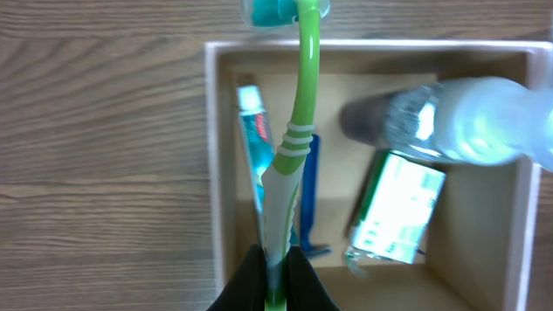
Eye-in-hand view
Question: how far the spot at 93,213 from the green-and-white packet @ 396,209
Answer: About 267 mm.

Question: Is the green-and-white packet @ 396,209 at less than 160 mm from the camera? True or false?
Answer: False.

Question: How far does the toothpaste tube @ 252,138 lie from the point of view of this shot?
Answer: About 234 mm.

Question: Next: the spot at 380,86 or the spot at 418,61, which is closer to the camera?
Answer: The spot at 418,61.

